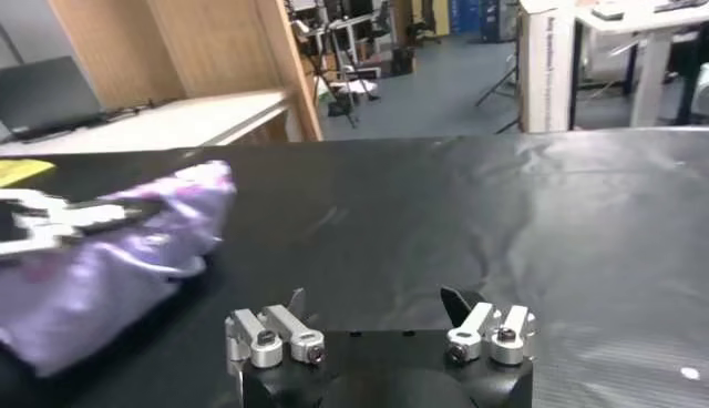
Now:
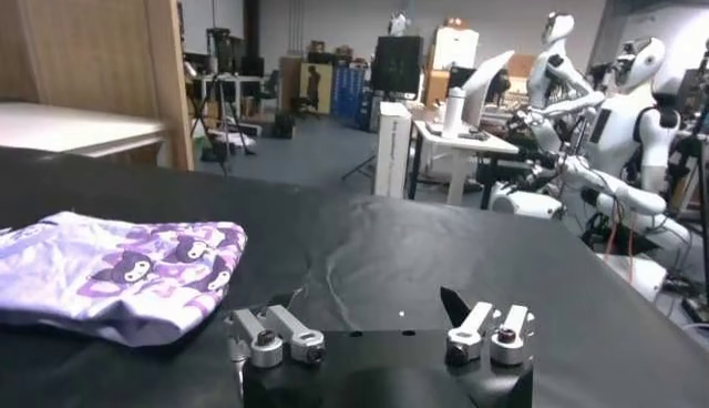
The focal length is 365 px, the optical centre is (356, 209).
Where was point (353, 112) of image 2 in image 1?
[478, 23]
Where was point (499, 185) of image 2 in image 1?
[706, 69]
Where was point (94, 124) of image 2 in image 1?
[227, 109]
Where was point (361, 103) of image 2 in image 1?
[486, 10]
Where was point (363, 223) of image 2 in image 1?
[550, 181]
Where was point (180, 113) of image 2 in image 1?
[297, 77]
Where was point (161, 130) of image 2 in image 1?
[283, 98]
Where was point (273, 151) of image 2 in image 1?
[396, 91]
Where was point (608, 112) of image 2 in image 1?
out of view
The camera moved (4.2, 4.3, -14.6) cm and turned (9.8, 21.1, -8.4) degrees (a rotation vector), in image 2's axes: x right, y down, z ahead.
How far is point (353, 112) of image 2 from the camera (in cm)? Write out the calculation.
In image 1: (478, 23)
Lens distortion: small
Corrected for the turn = (478, 23) rotated by (-9.8, -21.1, 8.4) degrees = (355, 112)
Disparity in x = 355 - 353 = 2 px, too small to triangulate
Estimated depth: about 730.0 cm
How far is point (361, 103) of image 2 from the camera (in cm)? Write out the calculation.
In image 1: (486, 10)
Lens distortion: small
Corrected for the turn = (486, 10) rotated by (-9.8, -21.1, 8.4) degrees = (362, 104)
Disparity in x = 362 - 361 = 1 px, too small to triangulate
Estimated depth: about 707.5 cm
